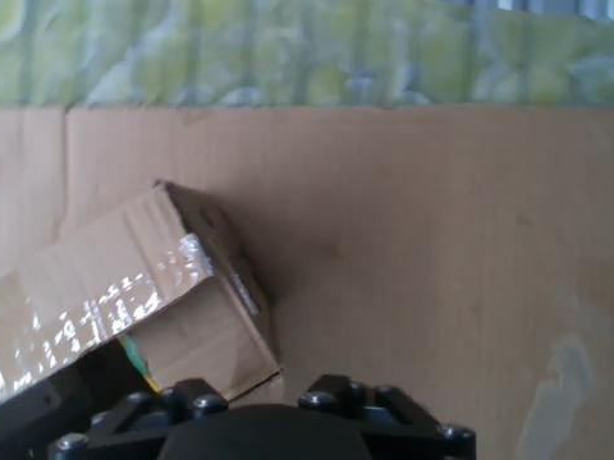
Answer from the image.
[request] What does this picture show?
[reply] A taped cardboard box sits on a flat brown cardboard surface, with black gripper parts at the bottom edge and a green patterned material along the top.
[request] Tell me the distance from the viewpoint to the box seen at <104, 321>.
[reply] 23.7 centimetres
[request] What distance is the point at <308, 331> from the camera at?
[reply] 40.0 centimetres
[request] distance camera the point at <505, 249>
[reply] 40.5 centimetres
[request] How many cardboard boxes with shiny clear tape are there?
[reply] There is one.
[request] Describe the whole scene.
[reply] A brown cardboard surface fills most of the view, with a cardboard box lying at an angle on the left and shiny clear tape along it. Black gripper parts with metal screws show at the bottom edge, and something dark with touches of green and yellow is next to the box at the lower left. Along the top runs a blurry strip of pale green and yellow patterned material.
